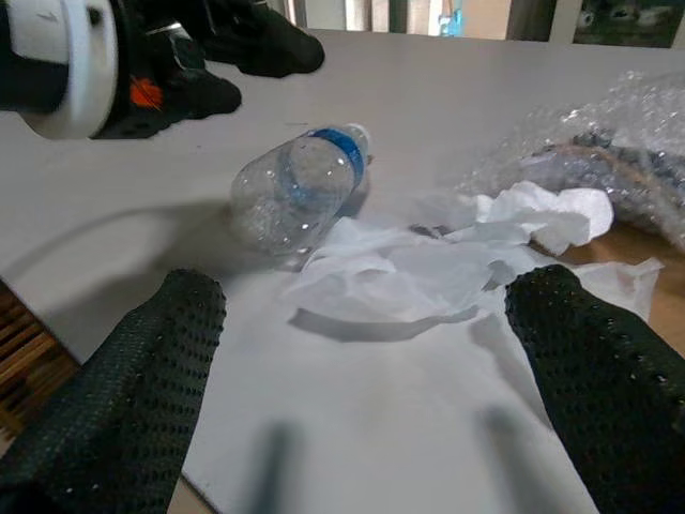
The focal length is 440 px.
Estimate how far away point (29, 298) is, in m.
0.22
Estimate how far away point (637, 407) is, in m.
0.06
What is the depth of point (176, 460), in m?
0.07
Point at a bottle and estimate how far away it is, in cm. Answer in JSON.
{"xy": [294, 193], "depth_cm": 23.7}
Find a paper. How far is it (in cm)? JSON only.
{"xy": [427, 268], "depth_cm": 20.4}
